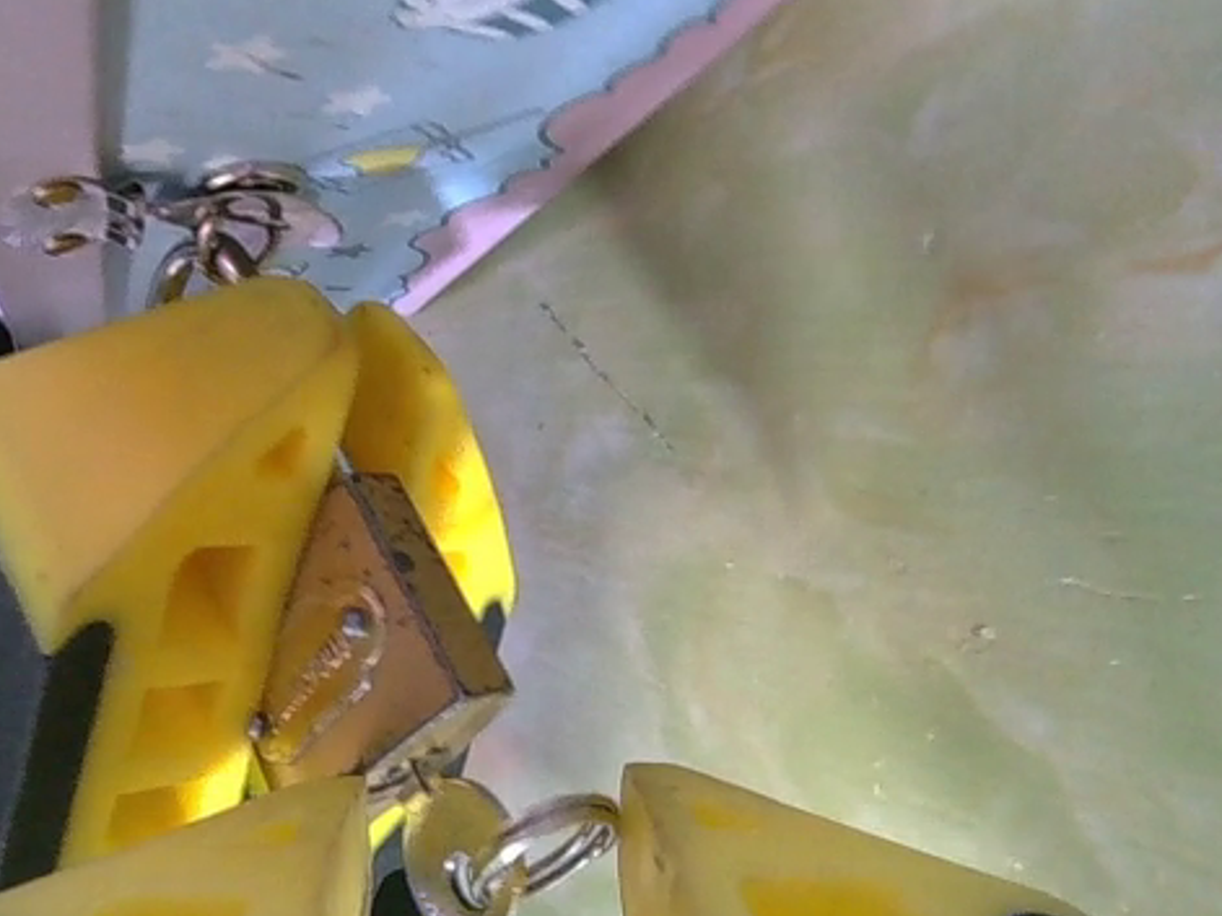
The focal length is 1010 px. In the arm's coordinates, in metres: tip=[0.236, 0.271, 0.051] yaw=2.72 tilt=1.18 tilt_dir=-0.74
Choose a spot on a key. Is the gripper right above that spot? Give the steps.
Key: at (447, 865)
Where the gripper would land: (837, 730)
Offset right in the picture ≈ -0.001 m
Offset up in the picture ≈ -0.005 m
Picture right, in the arm's axes = (cos(yaw), sin(yaw)) = (cos(2.72), sin(2.72)) = (-0.912, 0.409)
Picture up, in the arm's axes = (-sin(yaw), cos(yaw)) = (-0.409, -0.912)
Move = offset right × picture right + offset up × picture up = -0.001 × (-0.912, 0.409) + (-0.005) × (-0.409, -0.912) = (0.003, 0.004) m
Target = tip + move = (0.236, 0.271) + (0.003, 0.004) = (0.239, 0.275) m
Distance to move = √(0.003² + 0.004²) = 0.005 m
Lined up (within 0.02 m)? 0.005 < 0.02, so yes
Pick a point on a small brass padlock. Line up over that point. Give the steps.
Small brass padlock: at (380, 634)
Where the gripper would land: (837, 730)
Offset right in the picture ≈ -0.005 m
Offset up in the picture ≈ 0.018 m
Picture right, in the arm's axes = (cos(yaw), sin(yaw)) = (cos(2.72), sin(2.72)) = (-0.912, 0.409)
Picture up, in the arm's axes = (-sin(yaw), cos(yaw)) = (-0.409, -0.912)
Move = offset right × picture right + offset up × picture up = -0.005 × (-0.912, 0.409) + 0.018 × (-0.409, -0.912) = (-0.003, -0.018) m
Target = tip + move = (0.236, 0.271) + (-0.003, -0.018) = (0.233, 0.253) m
Distance to move = √((-0.003)² + (-0.018)²) = 0.018 m
Lined up already (within 0.02 m)? 0.018 < 0.02, so yes
